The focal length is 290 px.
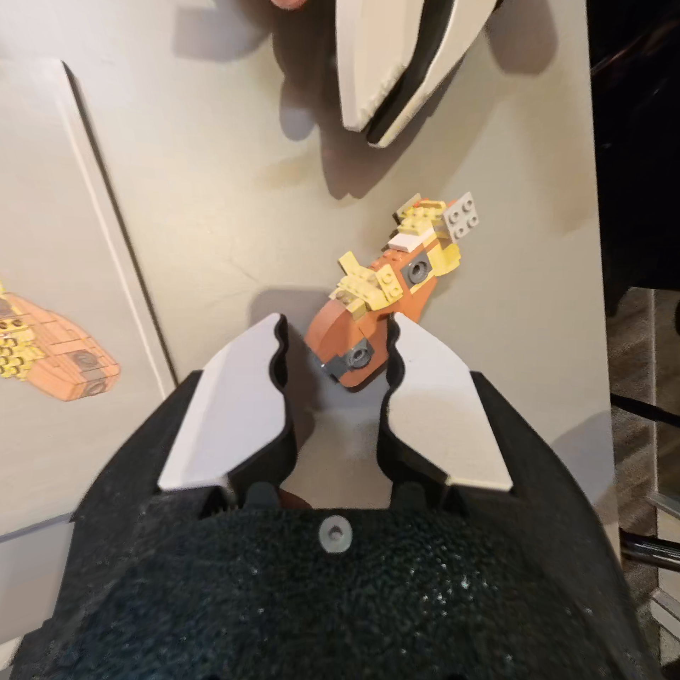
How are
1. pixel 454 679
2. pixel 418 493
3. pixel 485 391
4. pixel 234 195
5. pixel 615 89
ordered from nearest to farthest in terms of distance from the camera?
1. pixel 454 679
2. pixel 418 493
3. pixel 485 391
4. pixel 234 195
5. pixel 615 89

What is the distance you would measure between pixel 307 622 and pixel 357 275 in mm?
125

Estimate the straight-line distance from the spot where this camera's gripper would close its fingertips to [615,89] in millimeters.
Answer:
483

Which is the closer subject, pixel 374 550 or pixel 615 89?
pixel 374 550

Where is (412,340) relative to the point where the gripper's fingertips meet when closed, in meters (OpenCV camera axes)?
(0.028, 0.011, -0.037)

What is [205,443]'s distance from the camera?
6.8cm

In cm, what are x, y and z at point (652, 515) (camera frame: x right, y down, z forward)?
(206.9, 116.0, 188.6)

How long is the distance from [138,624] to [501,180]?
0.225 m

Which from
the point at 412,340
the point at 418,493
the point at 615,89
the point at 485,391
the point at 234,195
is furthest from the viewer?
the point at 615,89

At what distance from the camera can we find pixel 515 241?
0.181 meters

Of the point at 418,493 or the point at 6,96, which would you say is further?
the point at 6,96

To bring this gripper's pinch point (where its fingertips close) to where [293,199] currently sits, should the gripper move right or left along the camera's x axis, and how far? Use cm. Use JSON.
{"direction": "left", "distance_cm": 2.2}

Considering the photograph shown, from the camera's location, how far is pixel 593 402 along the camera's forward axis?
23.2 centimetres

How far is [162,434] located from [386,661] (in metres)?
0.063

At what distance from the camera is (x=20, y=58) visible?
0.104m

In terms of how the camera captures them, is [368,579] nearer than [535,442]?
Yes

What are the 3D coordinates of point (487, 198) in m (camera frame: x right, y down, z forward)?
(0.088, -0.084, 0.170)

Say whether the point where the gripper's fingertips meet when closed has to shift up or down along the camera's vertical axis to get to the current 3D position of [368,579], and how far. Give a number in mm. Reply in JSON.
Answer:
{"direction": "down", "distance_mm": 48}

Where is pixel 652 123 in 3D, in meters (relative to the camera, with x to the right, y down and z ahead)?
(0.352, -0.244, 0.322)

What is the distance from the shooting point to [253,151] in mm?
132

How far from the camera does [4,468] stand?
0.125 meters

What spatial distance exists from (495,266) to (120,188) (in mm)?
202

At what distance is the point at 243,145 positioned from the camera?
5.13 inches

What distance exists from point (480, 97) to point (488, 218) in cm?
6.3

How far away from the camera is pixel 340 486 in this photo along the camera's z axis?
0.181m

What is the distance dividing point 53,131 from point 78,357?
0.089 metres

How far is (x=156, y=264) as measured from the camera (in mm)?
130
